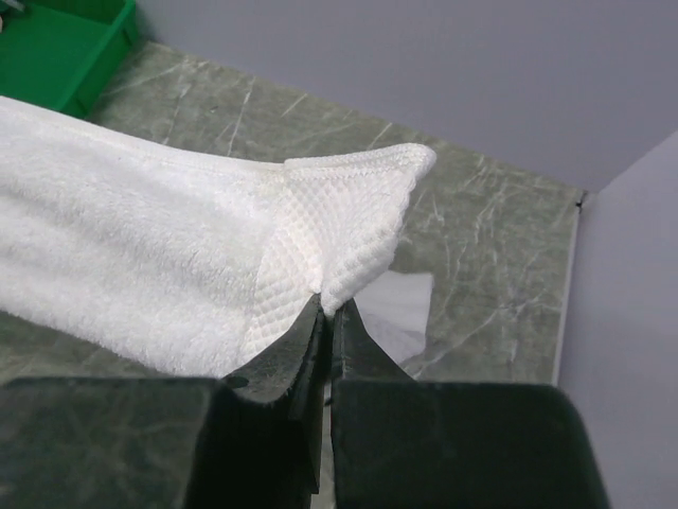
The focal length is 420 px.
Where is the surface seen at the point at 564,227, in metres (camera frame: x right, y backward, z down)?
(0.340, -0.649, -0.040)

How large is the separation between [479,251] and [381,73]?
30.2 centimetres

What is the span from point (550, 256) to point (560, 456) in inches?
26.19

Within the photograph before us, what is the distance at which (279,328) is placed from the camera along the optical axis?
0.154 meters

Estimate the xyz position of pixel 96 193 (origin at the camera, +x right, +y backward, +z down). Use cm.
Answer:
(-12.5, -20.6, -3.0)

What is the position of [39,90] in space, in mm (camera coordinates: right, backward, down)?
(-480, -642, -253)

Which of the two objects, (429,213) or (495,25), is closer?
(495,25)

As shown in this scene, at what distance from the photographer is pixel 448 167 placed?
2.195 ft

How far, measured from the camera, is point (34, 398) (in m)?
0.033

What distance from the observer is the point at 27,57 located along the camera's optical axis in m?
0.662

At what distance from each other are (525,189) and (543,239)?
0.290ft

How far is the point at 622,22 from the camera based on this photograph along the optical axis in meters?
0.450

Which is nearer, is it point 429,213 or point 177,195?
point 177,195

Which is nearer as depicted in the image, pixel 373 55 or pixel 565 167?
pixel 373 55

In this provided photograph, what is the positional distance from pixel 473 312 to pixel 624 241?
0.732 feet

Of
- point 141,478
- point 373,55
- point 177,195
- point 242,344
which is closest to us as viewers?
point 141,478

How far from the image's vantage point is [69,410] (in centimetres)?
3.2

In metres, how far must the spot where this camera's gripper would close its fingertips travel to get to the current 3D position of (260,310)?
0.033

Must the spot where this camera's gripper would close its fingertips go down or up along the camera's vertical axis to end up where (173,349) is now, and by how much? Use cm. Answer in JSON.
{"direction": "down", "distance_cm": 2.1}

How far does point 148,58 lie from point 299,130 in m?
0.287

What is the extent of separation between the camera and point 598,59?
0.494 metres

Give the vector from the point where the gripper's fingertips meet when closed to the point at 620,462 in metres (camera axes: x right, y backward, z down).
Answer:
(0.290, -0.280, 0.201)

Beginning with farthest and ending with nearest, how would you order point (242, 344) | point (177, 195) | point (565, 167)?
point (565, 167) > point (177, 195) > point (242, 344)

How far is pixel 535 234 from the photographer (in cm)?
63.9

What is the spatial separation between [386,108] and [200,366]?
0.594 metres

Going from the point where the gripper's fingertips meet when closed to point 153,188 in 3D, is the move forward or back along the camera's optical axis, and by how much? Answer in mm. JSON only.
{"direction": "forward", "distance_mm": 62}

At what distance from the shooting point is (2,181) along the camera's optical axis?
0.214 m
